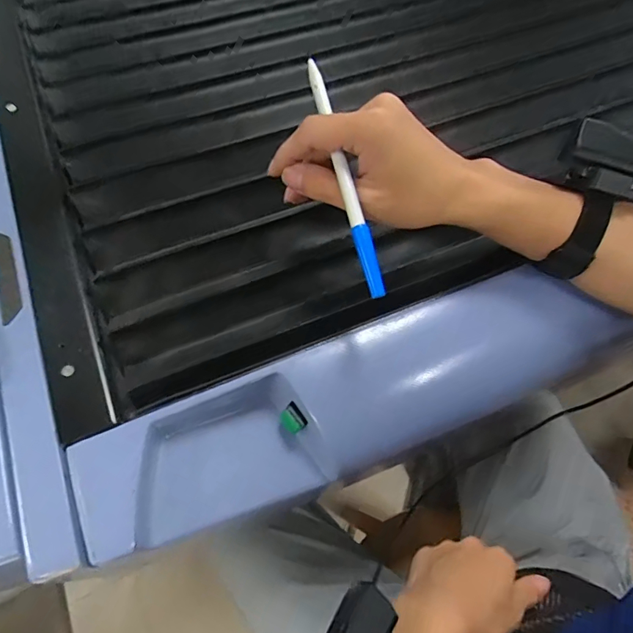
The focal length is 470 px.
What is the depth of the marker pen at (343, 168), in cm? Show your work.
Opposite edges: (312, 58), (379, 297)
Real size across the view ≈ 16.1 cm
Size in pixels = √((379 − 312)² + (297 − 58)²) = 248 px
Distance = focal length × real size ÷ size in pixels = 470 × 16.1 ÷ 248 = 30.5 cm
